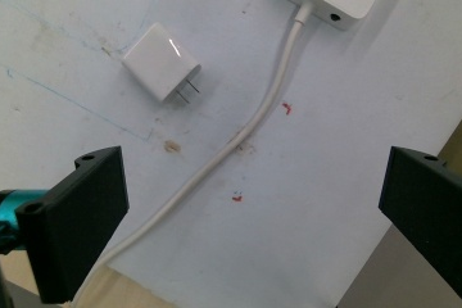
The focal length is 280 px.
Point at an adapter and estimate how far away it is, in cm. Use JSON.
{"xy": [162, 62], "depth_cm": 22.7}
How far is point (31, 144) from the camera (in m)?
0.265
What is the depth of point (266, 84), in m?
0.253
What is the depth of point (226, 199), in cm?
26.7
